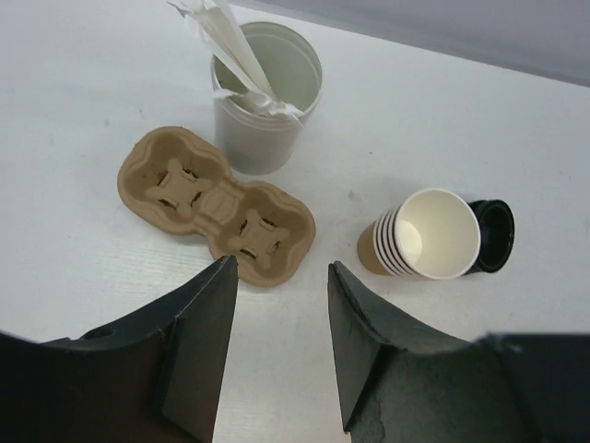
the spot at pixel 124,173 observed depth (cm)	37.5
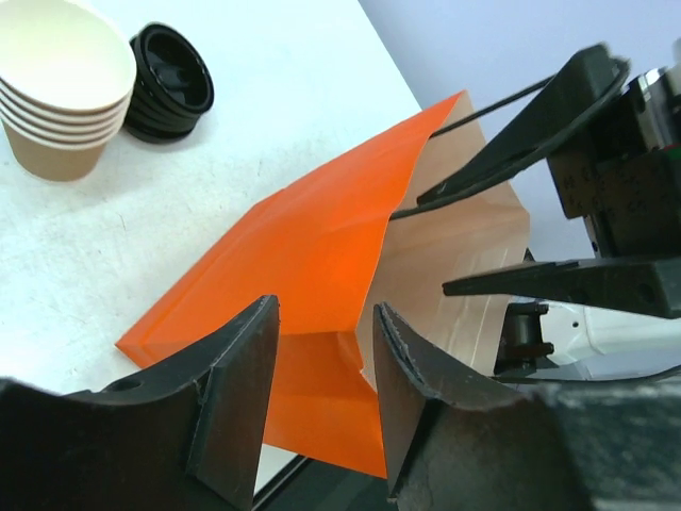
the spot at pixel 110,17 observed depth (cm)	46.4
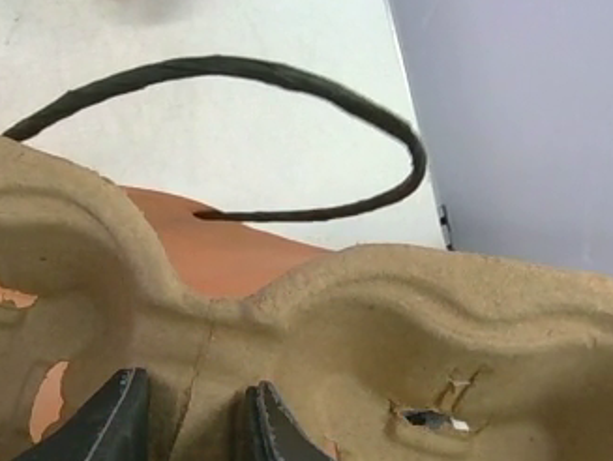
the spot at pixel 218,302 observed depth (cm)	14.1
